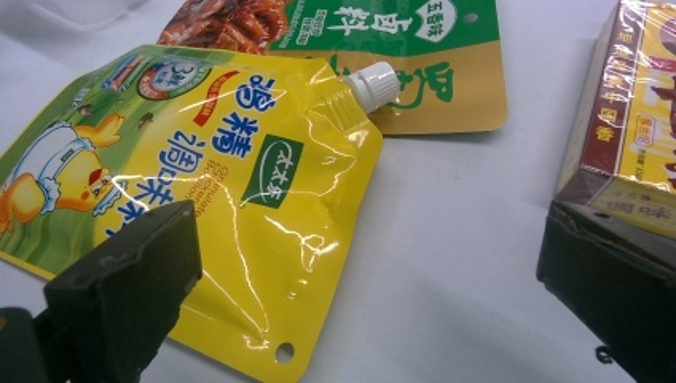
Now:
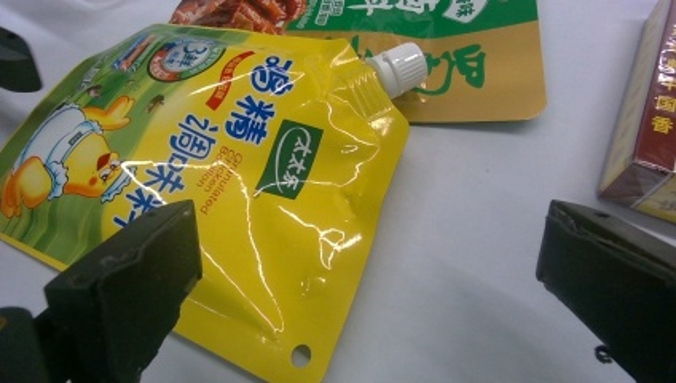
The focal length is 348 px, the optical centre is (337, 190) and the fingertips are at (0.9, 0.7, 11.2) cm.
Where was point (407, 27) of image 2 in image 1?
[382, 47]
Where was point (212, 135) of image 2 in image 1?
[199, 149]
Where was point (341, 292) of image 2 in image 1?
[321, 293]
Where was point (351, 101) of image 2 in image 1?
[329, 116]
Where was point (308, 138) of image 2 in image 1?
[290, 151]
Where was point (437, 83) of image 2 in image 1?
[410, 98]
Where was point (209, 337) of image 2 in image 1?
[198, 339]
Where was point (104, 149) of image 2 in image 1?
[95, 165]
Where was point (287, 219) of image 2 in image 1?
[271, 227]
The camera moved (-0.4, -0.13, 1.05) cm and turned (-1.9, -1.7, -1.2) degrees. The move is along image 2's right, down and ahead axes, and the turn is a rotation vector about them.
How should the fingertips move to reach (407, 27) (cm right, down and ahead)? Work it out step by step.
Match in image 1: (382, 47)
Lens distortion: small
Without the rotation = (382, 47) rotated by (1.9, 1.7, 1.2) degrees = (396, 34)
Shift in x = 396 - 407 = -11 px
Pixels from centre = 396 - 337 = 59 px
Depth = (focal length * move right - pixels from centre * move ahead) / shift = (348 * (-0.4) - 59 * 1.05) / (-11) = (-139.2 - 61.95) / (-11) = -201.15 / (-11) = 18.3 cm
Right of the camera = (x - centre x) * depth / focal length = (407 - 337) * 18.3 / 348 = 3.7 cm
Down from the camera = (y - centre y) * depth / focal length = (27 - 190) * 18.3 / 348 = -8.6 cm
Offset = (right, down, depth) - fingertips = (3.7, -8.6, 18.3) - (0.9, 0.7, 11.2) = (2.8, -9.3, 7.1) cm
Would the fingertips close on that exact spot? no
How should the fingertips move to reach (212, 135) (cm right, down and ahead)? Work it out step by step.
Match in image 1: (199, 149)
Lens distortion: small
Without the rotation = (199, 149) rotated by (1.9, 1.7, 1.2) degrees = (211, 135)
Shift in x = 211 - 212 = -1 px, too small to triangulate
Estimated depth: about 14.8 cm
Right of the camera = (x - centre x) * depth / focal length = (212 - 337) * 14.8 / 348 = -5.3 cm
Down from the camera = (y - centre y) * depth / focal length = (135 - 190) * 14.8 / 348 = -2.3 cm
Offset = (right, down, depth) - fingertips = (-5.3, -2.3, 14.8) - (0.9, 0.7, 11.2) = (-6.2, -3.0, 3.6) cm
Would the fingertips close on that exact spot? no
